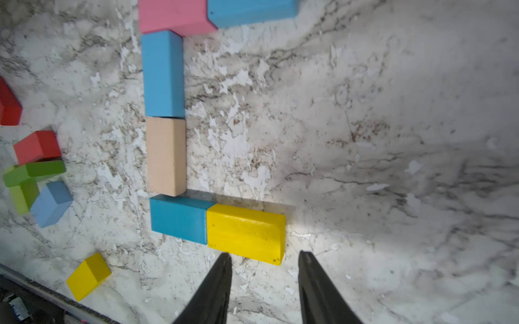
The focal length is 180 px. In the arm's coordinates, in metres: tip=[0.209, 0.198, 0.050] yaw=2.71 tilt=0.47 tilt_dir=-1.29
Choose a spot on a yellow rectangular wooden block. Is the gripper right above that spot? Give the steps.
Yellow rectangular wooden block: pixel (246, 233)
Spot straight below the gripper: (276, 234)
Gap right in the image: about -0.022 m
Gap up in the image: about -0.002 m
Image right, in the arm's axes = (cos(yaw), sin(yaw)) = (cos(2.71), sin(2.71)) = (-0.908, 0.418)
Image up, in the arm's axes = (-sin(yaw), cos(yaw)) = (-0.418, -0.908)
Move = gap right * image right + gap up * image up = -0.022 * (-0.908, 0.418) + (-0.002) * (-0.418, -0.908) = (0.021, -0.007) m
Goal = tip + move = (0.209, 0.198) + (0.021, -0.007) = (0.230, 0.191) m
Distance to move = sqrt(0.021^2 + (-0.007)^2) = 0.022 m
Lined up (within 0.02 m)? 0.022 >= 0.02, so no
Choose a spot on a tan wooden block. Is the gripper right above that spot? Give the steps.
Tan wooden block: pixel (166, 155)
Spot straight below the gripper: (276, 234)
Gap right in the image: about -0.092 m
Gap up in the image: about 0.048 m
Image right, in the arm's axes = (cos(yaw), sin(yaw)) = (cos(2.71), sin(2.71)) = (-0.908, 0.418)
Image up, in the arm's axes = (-sin(yaw), cos(yaw)) = (-0.418, -0.908)
Move = gap right * image right + gap up * image up = -0.092 * (-0.908, 0.418) + 0.048 * (-0.418, -0.908) = (0.063, -0.082) m
Goal = tip + move = (0.209, 0.198) + (0.063, -0.082) = (0.272, 0.116) m
Distance to move = sqrt(0.063^2 + (-0.082)^2) = 0.103 m
Lined up (within 0.02 m)? 0.103 >= 0.02, so no
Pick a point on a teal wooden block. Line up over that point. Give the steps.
Teal wooden block: pixel (180, 218)
Spot straight below the gripper: (276, 234)
Gap right in the image: about -0.082 m
Gap up in the image: about -0.001 m
Image right, in the arm's axes = (cos(yaw), sin(yaw)) = (cos(2.71), sin(2.71)) = (-0.908, 0.418)
Image up, in the arm's axes = (-sin(yaw), cos(yaw)) = (-0.418, -0.908)
Move = gap right * image right + gap up * image up = -0.082 * (-0.908, 0.418) + (-0.001) * (-0.418, -0.908) = (0.075, -0.033) m
Goal = tip + move = (0.209, 0.198) + (0.075, -0.033) = (0.284, 0.165) m
Distance to move = sqrt(0.075^2 + (-0.033)^2) = 0.082 m
Lined up before the move (within 0.02 m)? 0.082 >= 0.02, so no
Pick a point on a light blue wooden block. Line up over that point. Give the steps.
Light blue wooden block: pixel (163, 74)
Spot straight below the gripper: (276, 234)
Gap right in the image: about -0.088 m
Gap up in the image: about 0.106 m
Image right, in the arm's axes = (cos(yaw), sin(yaw)) = (cos(2.71), sin(2.71)) = (-0.908, 0.418)
Image up, in the arm's axes = (-sin(yaw), cos(yaw)) = (-0.418, -0.908)
Move = gap right * image right + gap up * image up = -0.088 * (-0.908, 0.418) + 0.106 * (-0.418, -0.908) = (0.036, -0.133) m
Goal = tip + move = (0.209, 0.198) + (0.036, -0.133) = (0.245, 0.065) m
Distance to move = sqrt(0.036^2 + (-0.133)^2) = 0.138 m
Lined up before the move (within 0.02 m)? 0.138 >= 0.02, so no
